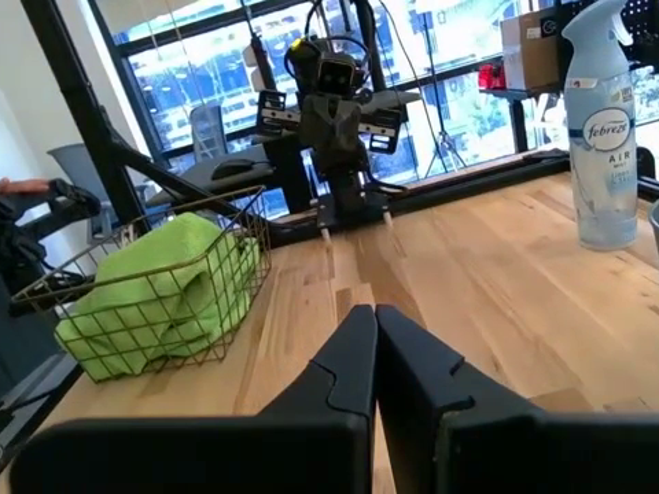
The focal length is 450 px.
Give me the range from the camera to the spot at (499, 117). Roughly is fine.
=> 3.6 m
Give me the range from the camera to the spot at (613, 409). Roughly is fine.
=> 0.3 m
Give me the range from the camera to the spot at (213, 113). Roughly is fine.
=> 2.9 m
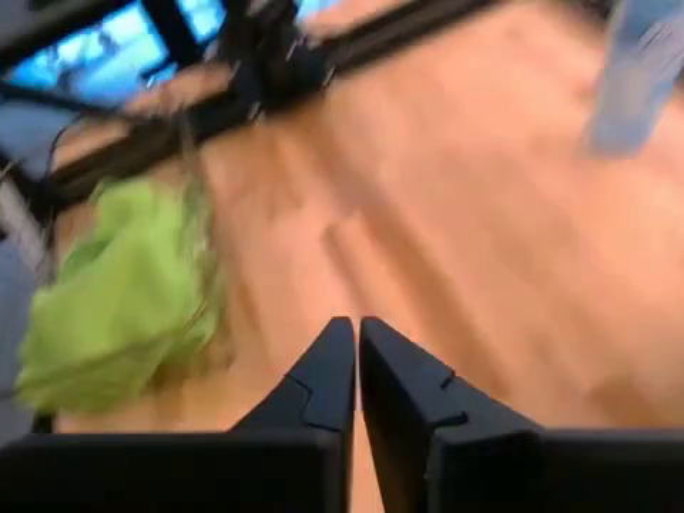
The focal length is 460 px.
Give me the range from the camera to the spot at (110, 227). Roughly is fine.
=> 0.4 m
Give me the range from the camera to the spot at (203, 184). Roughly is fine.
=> 0.6 m
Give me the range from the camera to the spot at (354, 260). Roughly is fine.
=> 0.5 m
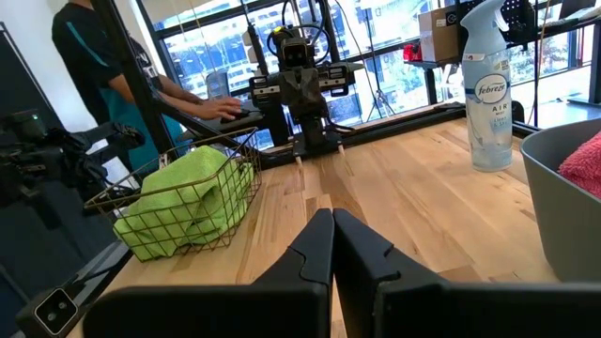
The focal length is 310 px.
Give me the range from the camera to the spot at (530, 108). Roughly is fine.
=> 2.9 m
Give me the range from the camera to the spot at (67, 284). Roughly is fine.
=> 0.4 m
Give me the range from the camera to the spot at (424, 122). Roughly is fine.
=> 0.8 m
